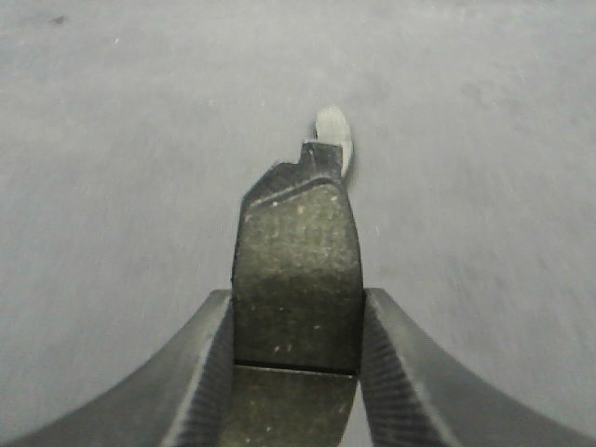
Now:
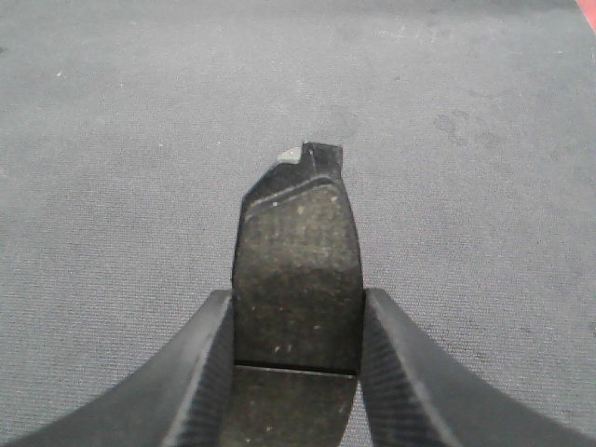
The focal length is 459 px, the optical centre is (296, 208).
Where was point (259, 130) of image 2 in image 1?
[299, 93]
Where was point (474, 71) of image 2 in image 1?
[499, 46]
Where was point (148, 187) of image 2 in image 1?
[201, 137]
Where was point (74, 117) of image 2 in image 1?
[131, 77]
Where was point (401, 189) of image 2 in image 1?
[430, 145]
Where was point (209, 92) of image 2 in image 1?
[254, 59]
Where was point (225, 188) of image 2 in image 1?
[270, 140]
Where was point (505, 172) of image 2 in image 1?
[526, 133]
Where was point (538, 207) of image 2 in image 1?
[555, 163]
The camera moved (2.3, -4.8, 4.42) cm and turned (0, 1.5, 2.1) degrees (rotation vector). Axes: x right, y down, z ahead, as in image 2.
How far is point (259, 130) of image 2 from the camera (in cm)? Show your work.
In image 1: (299, 93)
Lens distortion: small
Without the rotation = (299, 93) rotated by (0, -1.5, -2.1) degrees = (283, 93)
Shift in y = 93 - 130 = -37 px
Pixels from centre = 93 - 208 = -115 px
Depth = (focal length × move down - pixels from centre × move ahead) / shift = (459 × (-4.8) - (-115) × 4.42) / (-37) = (-2203.2 - (-508.3)) / (-37) = -1694.9 / (-37) = 45.8 cm
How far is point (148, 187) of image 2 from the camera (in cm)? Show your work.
In image 1: (201, 137)
Lens distortion: small
Without the rotation = (201, 137) rotated by (0, -1.5, -2.1) degrees = (186, 140)
Shift in y = 140 - 187 = -47 px
Pixels from centre = 140 - 208 = -68 px
Depth = (focal length × move down - pixels from centre × move ahead) / shift = (459 × (-4.8) - (-68) × 4.42) / (-47) = (-2203.2 - (-300.56)) / (-47) = -1902.64 / (-47) = 40.5 cm
